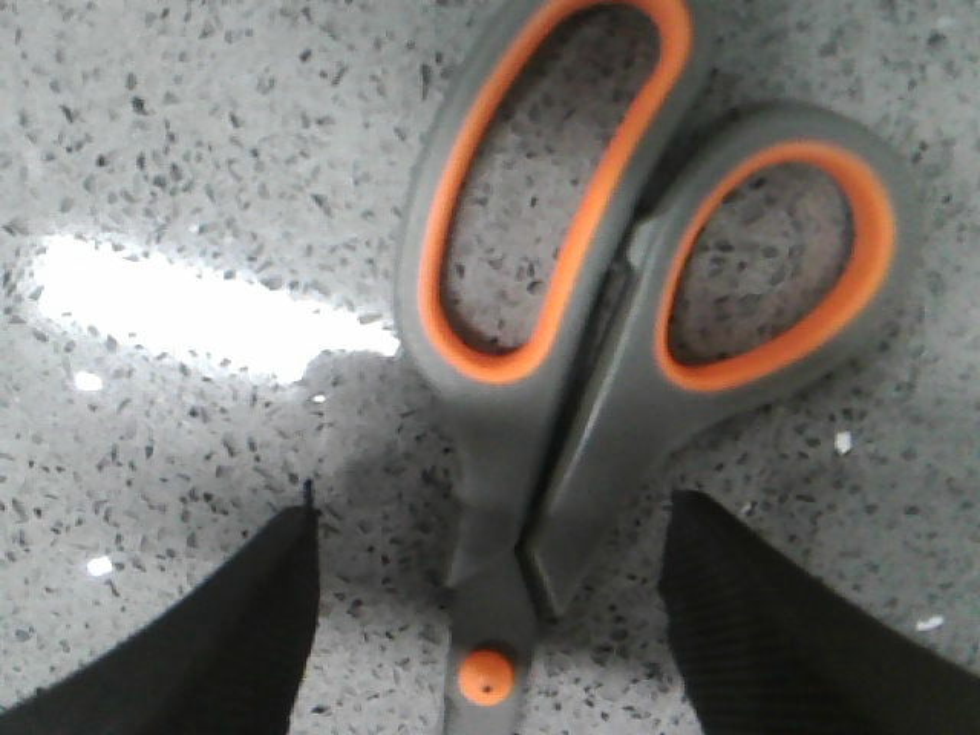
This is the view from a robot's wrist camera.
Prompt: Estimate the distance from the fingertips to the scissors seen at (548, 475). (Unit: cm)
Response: ~1.6 cm

